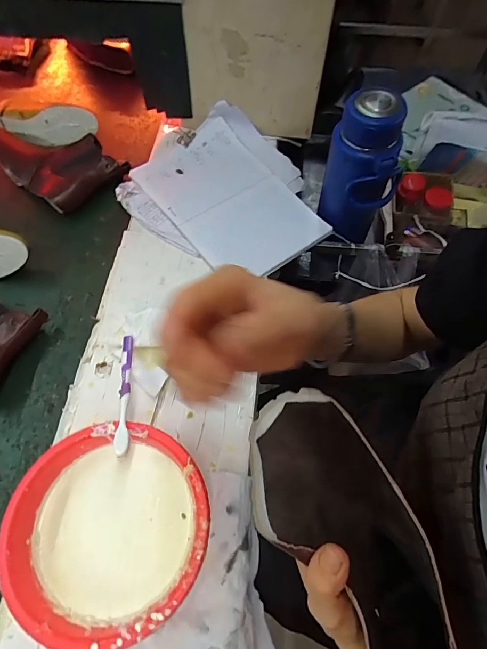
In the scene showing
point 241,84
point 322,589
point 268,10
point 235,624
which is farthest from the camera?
point 241,84

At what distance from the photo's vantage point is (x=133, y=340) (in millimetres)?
502

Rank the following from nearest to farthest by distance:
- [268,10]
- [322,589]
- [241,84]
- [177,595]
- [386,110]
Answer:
[322,589] < [177,595] < [386,110] < [268,10] < [241,84]

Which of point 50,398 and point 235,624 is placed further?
point 50,398

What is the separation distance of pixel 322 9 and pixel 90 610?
0.818 meters

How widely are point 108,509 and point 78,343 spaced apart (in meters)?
0.250

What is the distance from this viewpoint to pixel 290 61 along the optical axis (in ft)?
1.997

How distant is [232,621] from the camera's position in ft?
1.258

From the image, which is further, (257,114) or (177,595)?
(257,114)

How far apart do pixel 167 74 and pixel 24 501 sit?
0.674 metres

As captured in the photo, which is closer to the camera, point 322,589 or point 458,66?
point 322,589

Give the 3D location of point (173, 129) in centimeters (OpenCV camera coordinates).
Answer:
(-13.4, -37.7, 71.9)

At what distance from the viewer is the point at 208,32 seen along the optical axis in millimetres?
572

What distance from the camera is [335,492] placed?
29.9cm

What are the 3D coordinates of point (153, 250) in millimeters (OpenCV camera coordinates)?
(-144, -118, 594)

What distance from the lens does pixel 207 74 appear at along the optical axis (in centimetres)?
63.6

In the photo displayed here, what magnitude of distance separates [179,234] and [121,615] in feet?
1.614

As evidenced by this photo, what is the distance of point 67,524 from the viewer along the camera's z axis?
0.388 meters

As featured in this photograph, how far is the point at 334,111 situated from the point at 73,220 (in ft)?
2.089

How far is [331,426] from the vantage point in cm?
28.0

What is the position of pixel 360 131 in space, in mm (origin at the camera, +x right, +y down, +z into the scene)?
(153, -253, 489)

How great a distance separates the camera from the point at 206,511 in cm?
36.9

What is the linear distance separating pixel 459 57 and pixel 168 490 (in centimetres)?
127.2
